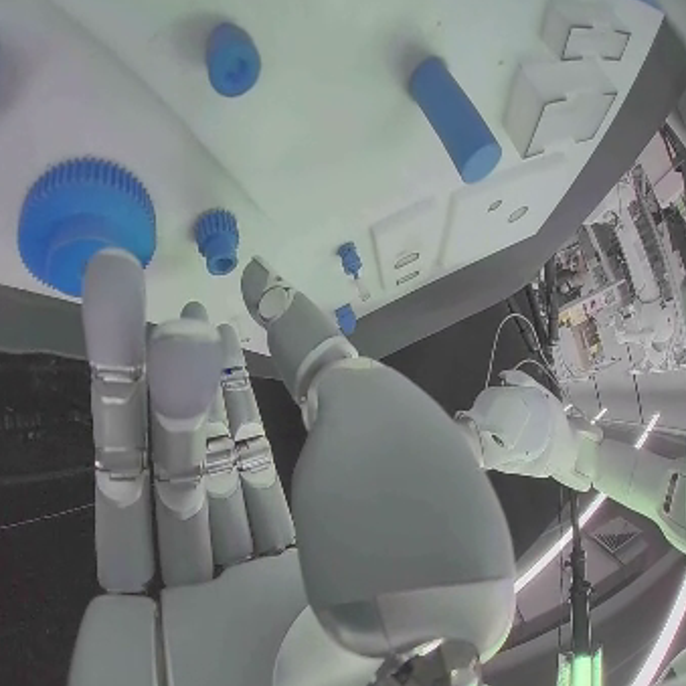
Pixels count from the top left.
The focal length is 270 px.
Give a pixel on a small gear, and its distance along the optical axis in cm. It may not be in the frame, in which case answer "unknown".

(215, 233), 11.4 cm

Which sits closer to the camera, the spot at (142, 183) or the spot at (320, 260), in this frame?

spot at (142, 183)

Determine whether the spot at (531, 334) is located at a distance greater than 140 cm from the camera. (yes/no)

no

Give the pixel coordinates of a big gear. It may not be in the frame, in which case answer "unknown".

(86, 219)

